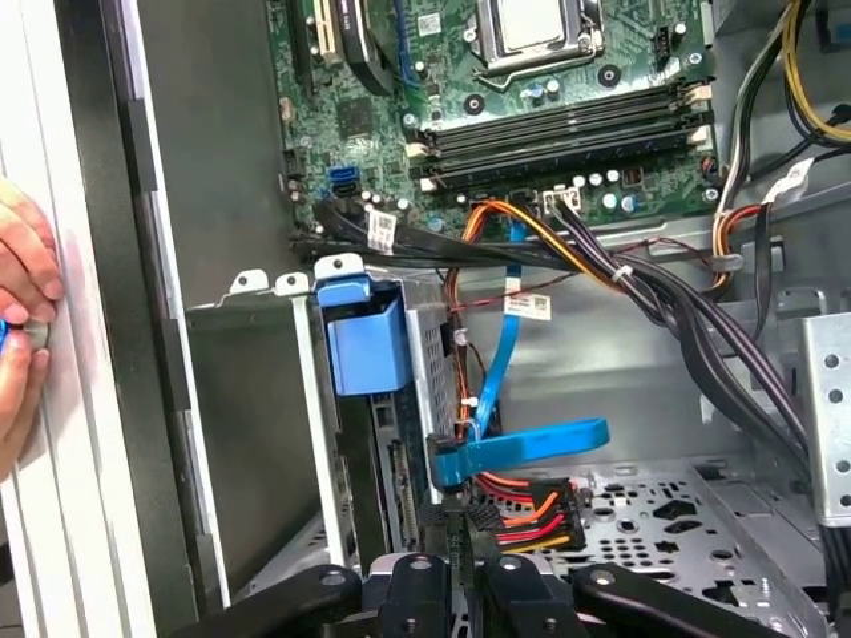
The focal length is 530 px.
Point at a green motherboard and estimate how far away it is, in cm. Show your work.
Location: (601, 112)
Opposite edges: (281, 117), (712, 117)
Size in the image = 712 - 281 = 431 px
Real size ≈ 24.3 cm
Depth = focal length · real size / size in the image = 530 · 24.3 / 431 = 29.9 cm
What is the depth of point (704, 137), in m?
0.262
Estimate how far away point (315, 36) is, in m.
0.316
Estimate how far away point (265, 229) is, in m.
0.291
